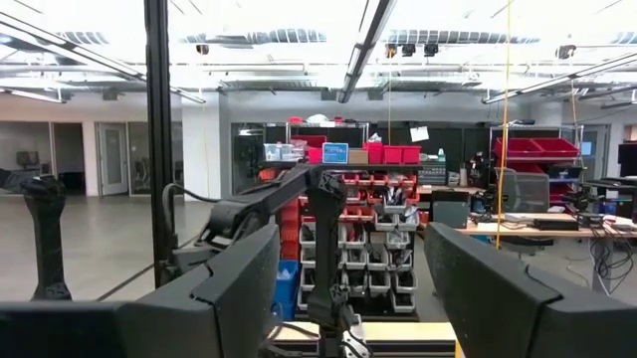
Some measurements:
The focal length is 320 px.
What's the range from the camera to the spot at pixel (156, 237)?

68 centimeters

Is the spot at pixel (536, 218) nearer the camera than the spot at pixel (315, 98), or is it the reverse?

The spot at pixel (536, 218)

The spot at pixel (240, 341) and the spot at pixel (398, 156): which of them is farther from the lens?

The spot at pixel (398, 156)

Nearer to camera: the spot at pixel (87, 28), or the spot at pixel (224, 138)?

The spot at pixel (87, 28)

In the actual world, the spot at pixel (398, 156) is how far from the spot at pixel (156, 237)?

204 centimeters

how far is it the spot at pixel (536, 218) to the spot at pixel (240, 341)

302 centimeters

Give an estimate of the distance between the spot at pixel (87, 28) and the spot at pixel (315, 98).

322 centimeters

